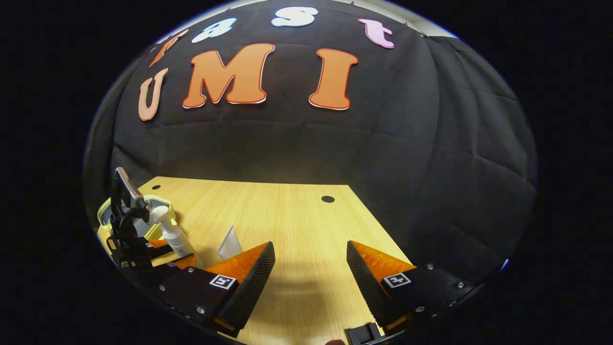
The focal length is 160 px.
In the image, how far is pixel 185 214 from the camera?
393 mm

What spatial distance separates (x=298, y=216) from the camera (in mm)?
474

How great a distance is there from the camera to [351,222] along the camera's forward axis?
46.1cm

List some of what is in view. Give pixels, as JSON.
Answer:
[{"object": "pump bottle", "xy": [175, 235]}, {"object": "suitcase", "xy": [103, 215]}, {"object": "tube", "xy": [230, 244]}]

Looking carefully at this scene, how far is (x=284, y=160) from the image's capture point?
2.063 feet

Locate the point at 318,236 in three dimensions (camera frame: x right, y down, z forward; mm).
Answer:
(29, 185, 389)

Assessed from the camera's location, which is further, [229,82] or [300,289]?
[229,82]

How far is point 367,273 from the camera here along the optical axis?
0.082 m

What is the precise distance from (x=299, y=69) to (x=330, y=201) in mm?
584

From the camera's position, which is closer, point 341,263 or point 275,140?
point 341,263

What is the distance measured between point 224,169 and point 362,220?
23.77 inches

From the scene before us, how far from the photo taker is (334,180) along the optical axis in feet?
2.362

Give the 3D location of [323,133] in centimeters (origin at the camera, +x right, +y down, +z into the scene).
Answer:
(6.2, -19.6, 58.7)

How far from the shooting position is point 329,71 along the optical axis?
1.466 ft

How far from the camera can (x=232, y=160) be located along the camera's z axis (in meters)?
0.596

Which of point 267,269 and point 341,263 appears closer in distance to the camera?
point 267,269

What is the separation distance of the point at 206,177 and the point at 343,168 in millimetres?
648

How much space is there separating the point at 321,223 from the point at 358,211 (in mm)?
161
